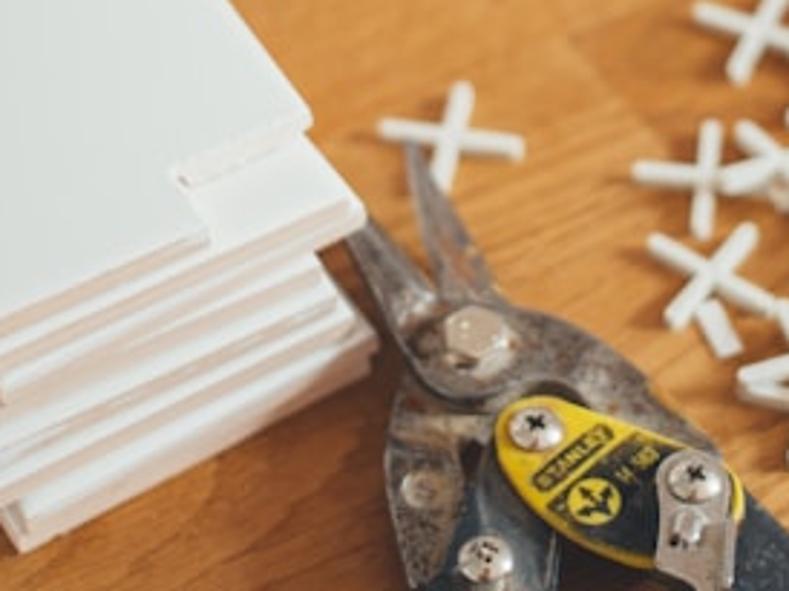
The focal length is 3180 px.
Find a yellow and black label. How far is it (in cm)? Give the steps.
Position in the image: (588, 477)
Endpoints: (502, 413), (657, 529)
Apparent size = √((657 − 502)² + (529 − 413)²) = 194 px
Actual size ≈ 3.0 cm
Depth = focal length × actual size / apparent size = 3180 × 3.0 / 194 = 49.2 cm
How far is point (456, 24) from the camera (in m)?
0.602
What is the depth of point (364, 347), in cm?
54.1
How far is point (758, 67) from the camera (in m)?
0.596
